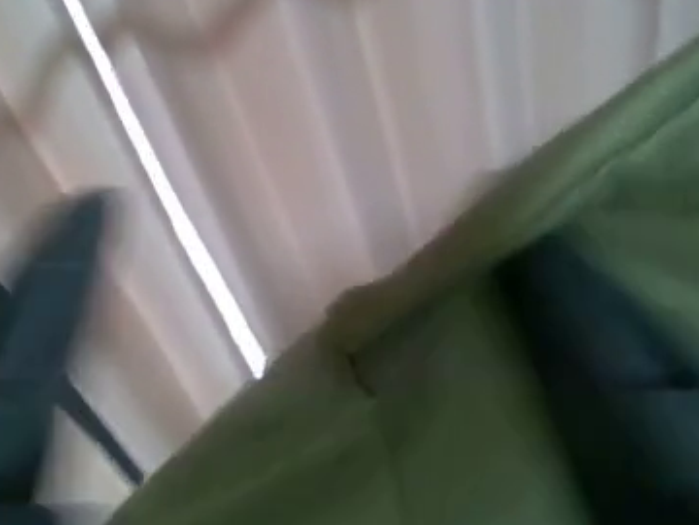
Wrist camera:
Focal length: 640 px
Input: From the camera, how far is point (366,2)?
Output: The camera sees point (366,2) at a depth of 69.4 centimetres.
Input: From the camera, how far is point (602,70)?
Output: The camera sees point (602,70) at a depth of 82.7 centimetres.
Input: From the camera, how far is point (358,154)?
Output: The camera sees point (358,154) at a depth of 78.1 centimetres.
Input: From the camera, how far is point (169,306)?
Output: The camera sees point (169,306) at a depth of 83.0 centimetres.
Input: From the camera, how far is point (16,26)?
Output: The camera sees point (16,26) at a depth of 54.4 centimetres.
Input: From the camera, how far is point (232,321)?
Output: The camera sees point (232,321) at a depth of 85.6 centimetres.
